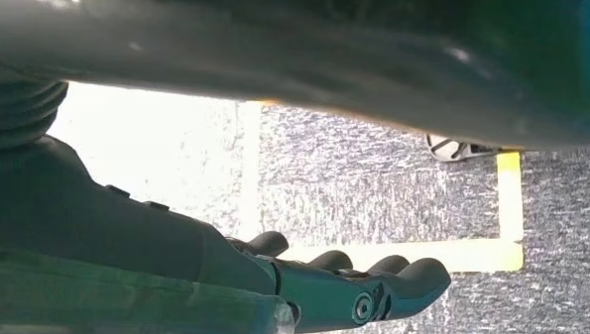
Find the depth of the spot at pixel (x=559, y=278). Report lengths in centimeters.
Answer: 47.6
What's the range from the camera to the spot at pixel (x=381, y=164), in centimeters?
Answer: 65.4
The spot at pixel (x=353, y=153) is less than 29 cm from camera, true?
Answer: No
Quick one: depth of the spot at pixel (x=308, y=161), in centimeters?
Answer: 74.8
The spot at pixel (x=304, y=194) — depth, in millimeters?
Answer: 742
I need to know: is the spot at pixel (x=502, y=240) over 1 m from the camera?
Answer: No
